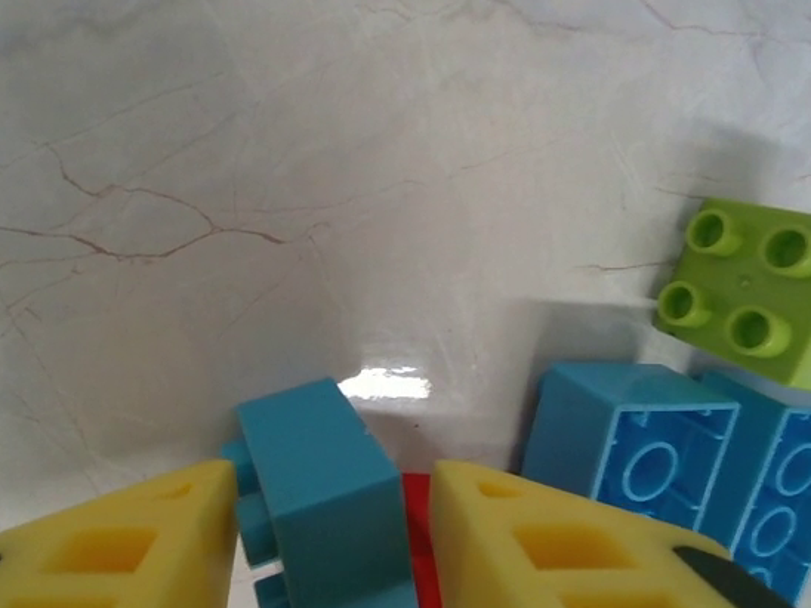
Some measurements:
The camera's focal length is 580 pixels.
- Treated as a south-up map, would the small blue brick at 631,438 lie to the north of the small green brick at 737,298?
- Yes
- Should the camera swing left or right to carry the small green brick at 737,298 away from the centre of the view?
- Left
